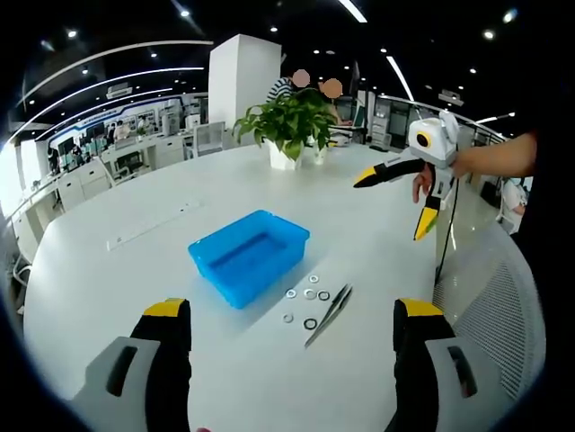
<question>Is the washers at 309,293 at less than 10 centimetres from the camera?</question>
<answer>no</answer>
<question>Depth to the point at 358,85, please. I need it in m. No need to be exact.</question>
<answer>~1.45 metres</answer>
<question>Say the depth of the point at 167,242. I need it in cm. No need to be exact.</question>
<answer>~34 centimetres</answer>
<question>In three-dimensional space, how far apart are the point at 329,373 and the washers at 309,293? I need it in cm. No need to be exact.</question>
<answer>~13 centimetres</answer>
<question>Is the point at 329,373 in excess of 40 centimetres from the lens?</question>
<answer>no</answer>
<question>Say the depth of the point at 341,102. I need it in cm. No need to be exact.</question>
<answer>~474 centimetres</answer>
